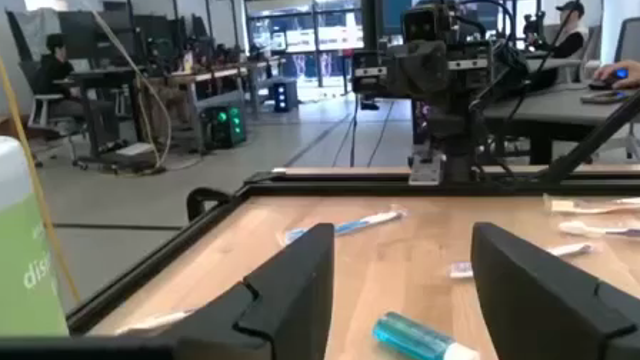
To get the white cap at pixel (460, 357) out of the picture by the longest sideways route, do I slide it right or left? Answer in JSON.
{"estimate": "left"}
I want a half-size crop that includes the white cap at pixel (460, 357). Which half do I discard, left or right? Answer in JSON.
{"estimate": "left"}
